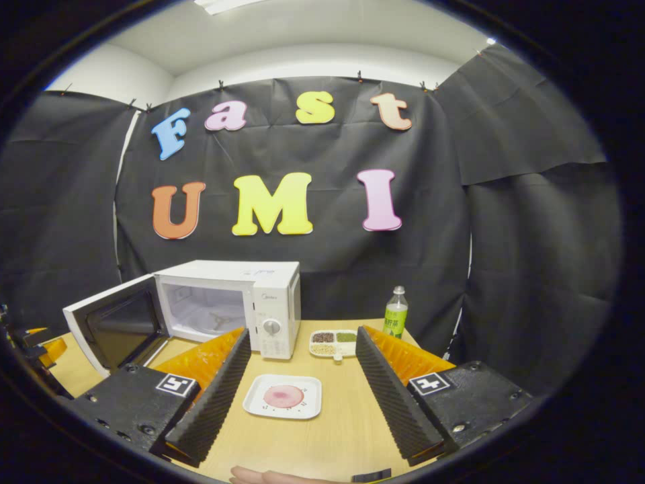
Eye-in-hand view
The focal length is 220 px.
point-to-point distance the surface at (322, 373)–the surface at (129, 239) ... 123.8 centimetres
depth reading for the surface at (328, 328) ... 73.9 centimetres
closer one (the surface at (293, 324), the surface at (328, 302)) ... The surface at (293, 324)
